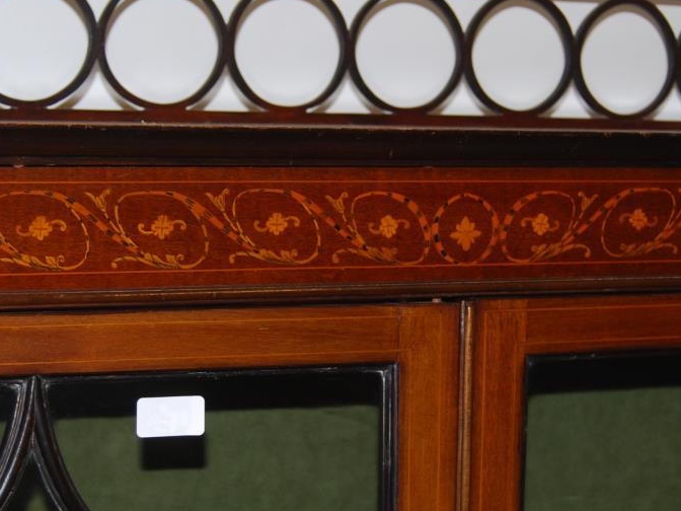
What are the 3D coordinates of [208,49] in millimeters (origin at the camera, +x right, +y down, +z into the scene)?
(-93, -145, 1007)

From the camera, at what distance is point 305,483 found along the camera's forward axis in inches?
32.3

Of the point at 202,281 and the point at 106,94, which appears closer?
the point at 202,281

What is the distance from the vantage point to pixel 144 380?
72 centimetres

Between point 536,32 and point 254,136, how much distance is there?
0.46 meters

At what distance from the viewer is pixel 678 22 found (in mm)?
1160

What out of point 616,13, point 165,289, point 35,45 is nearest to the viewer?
point 165,289

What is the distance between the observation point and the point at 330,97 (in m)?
1.03

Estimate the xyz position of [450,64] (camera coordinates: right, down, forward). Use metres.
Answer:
(0.08, -0.14, 1.08)

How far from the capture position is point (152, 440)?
740mm

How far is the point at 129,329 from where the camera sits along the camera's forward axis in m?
0.71

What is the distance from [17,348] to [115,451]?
0.08 m

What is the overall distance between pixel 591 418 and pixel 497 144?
9.1 inches

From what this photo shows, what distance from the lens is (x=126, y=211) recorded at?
70cm

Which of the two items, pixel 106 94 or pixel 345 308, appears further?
pixel 106 94

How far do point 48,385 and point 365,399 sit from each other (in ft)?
0.55

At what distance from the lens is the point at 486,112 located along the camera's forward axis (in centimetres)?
108

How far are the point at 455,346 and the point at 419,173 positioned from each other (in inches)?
3.7

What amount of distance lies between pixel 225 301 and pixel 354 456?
0.40 ft

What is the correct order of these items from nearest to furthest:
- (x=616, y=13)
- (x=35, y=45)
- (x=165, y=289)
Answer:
1. (x=165, y=289)
2. (x=35, y=45)
3. (x=616, y=13)

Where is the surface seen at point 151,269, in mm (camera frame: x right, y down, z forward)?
(-93, 7, 704)

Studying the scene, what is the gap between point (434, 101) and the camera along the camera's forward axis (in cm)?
105

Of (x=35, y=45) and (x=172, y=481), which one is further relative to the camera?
(x=35, y=45)
